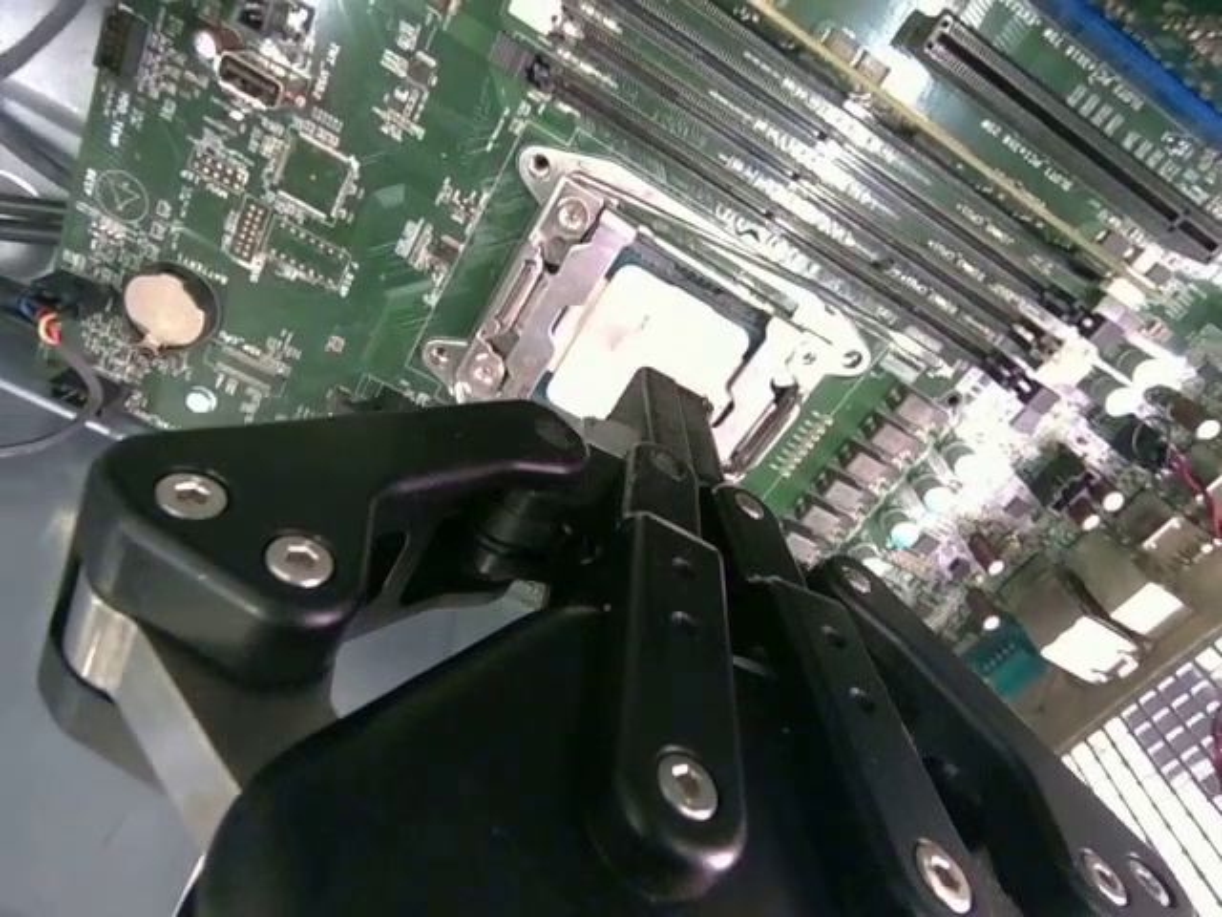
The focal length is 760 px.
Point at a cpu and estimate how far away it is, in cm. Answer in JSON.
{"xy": [652, 344], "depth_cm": 19.4}
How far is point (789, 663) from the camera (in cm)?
9.1
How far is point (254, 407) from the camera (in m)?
0.214
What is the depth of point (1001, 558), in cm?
22.2
